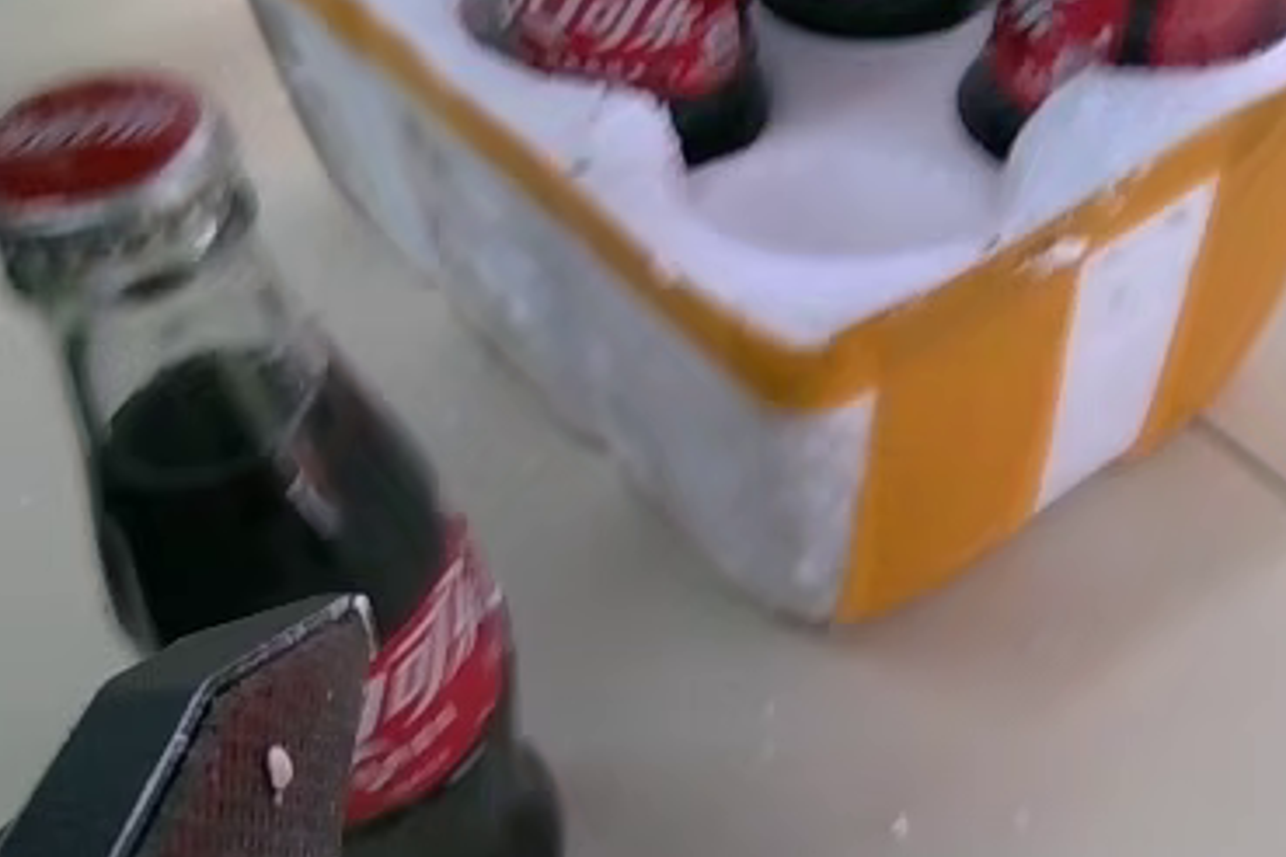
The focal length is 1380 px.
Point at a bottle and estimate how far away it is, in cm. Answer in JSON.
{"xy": [256, 482], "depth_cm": 16.8}
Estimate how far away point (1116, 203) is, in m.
0.24
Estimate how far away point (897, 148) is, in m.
0.30
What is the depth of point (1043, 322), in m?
0.25
